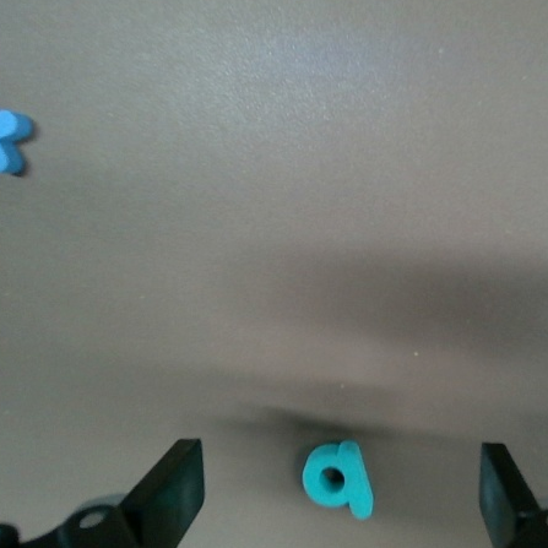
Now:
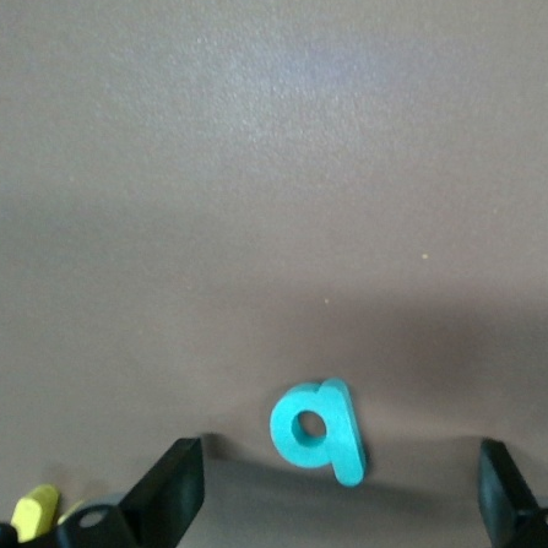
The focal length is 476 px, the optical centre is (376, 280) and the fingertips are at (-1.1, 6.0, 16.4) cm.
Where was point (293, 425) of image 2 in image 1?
[319, 477]
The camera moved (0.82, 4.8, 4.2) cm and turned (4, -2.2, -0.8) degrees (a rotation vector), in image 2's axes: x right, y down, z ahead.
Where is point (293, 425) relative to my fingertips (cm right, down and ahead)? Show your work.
Match in image 1: (319, 477)
Lens distortion: small
With the camera's turn undone = (319, 477) rotated by (-4, 2.2, 0.8) degrees = (333, 516)
Disparity in y = 516 − 425 = 91 px
Pixels from centre = 516 − 280 = 236 px
Depth = (focal length × move down − pixels from centre × move ahead) ÷ disparity = (476 × 4.8 − 236 × 4.2) ÷ 91 = (2284.8 − 991.2) ÷ 91 = 1293.6 ÷ 91 = 14.2 cm
Right of the camera = (x − centre x) × depth ÷ focal length = (293 − 376) × 14.2 ÷ 476 = -2.5 cm
Down from the camera = (y − centre y) × depth ÷ focal length = (425 − 280) × 14.2 ÷ 476 = 4.3 cm
Offset = (right, down, depth) − fingertips = (-2.5, 4.3, 14.2) − (-1.1, 6.0, 16.4) = (-1.4, -1.7, -2.2) cm
Would the fingertips close on that exact spot? no
